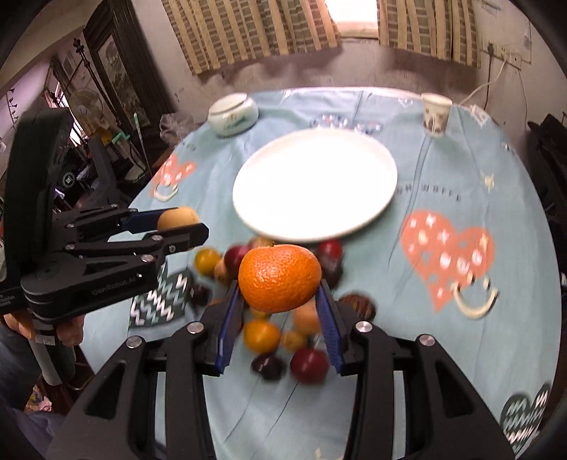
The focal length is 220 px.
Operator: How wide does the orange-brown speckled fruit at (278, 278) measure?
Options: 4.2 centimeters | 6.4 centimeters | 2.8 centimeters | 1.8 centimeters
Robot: 4.2 centimeters
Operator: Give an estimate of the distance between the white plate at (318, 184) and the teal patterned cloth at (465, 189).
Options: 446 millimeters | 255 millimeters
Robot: 255 millimeters
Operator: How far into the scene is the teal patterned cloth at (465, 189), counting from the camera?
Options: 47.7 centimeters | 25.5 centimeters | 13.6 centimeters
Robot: 25.5 centimeters
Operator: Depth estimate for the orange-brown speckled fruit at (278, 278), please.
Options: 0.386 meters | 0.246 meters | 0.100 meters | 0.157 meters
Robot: 0.100 meters
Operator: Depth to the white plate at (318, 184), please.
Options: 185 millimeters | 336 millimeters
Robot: 336 millimeters
